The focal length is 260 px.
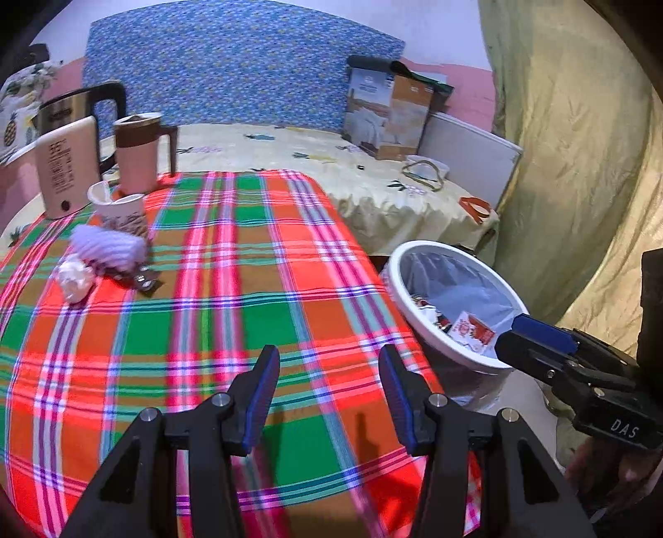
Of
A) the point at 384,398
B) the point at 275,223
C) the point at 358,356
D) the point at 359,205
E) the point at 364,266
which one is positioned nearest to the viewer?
the point at 384,398

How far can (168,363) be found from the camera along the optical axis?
158mm

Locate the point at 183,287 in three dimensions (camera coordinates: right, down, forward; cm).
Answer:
(-13.6, 0.1, 21.4)

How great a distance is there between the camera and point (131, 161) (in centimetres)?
27.8

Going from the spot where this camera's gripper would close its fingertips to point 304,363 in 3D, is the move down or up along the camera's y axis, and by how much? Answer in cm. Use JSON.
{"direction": "down", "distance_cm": 2.5}

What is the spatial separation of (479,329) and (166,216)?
1.586 feet

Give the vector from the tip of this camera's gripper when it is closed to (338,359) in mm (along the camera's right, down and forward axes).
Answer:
(8, 24, 68)

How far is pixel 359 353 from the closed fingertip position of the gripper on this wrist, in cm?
8.4

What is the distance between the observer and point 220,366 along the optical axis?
16.9cm

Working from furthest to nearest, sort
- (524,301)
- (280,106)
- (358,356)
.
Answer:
1. (280,106)
2. (524,301)
3. (358,356)

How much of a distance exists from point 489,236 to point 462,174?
365mm

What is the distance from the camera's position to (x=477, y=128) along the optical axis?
94.4cm

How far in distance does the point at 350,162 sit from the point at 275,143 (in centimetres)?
36.0

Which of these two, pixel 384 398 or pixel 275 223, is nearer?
pixel 384 398

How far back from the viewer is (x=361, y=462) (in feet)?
0.454

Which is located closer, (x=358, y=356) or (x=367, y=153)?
(x=358, y=356)

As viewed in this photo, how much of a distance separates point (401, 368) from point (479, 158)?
131.3 cm

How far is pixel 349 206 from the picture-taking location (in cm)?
67.3

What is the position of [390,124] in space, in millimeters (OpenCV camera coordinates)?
(321, -824, 1092)

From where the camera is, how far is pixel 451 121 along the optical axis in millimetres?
1063

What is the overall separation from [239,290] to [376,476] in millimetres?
193

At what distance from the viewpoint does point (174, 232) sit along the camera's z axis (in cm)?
27.1

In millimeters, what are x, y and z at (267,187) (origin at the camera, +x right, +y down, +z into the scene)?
(-105, -171, 414)

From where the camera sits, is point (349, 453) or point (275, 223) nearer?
point (349, 453)

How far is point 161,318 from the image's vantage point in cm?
18.3

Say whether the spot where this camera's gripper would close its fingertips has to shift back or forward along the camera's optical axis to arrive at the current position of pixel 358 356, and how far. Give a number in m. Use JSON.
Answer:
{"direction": "forward", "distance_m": 0.075}

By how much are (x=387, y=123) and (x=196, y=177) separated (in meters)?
1.066
